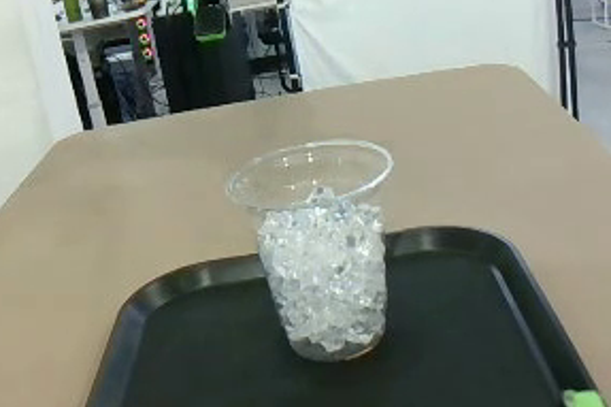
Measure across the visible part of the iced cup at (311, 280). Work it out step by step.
Real span ≈ 12.7 cm
Edges: (311, 143), (311, 359)
Apparent span = 359 - 143 = 216 px
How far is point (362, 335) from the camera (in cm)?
42.2
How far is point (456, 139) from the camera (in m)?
0.73
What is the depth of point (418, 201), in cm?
61.1
